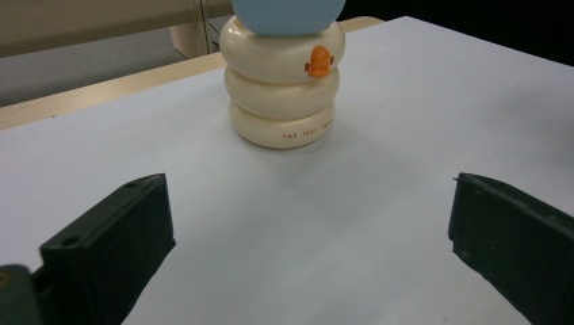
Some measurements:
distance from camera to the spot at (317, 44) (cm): 21
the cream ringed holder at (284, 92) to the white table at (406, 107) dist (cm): 18
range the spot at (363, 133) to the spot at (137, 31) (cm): 154
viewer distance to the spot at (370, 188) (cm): 24
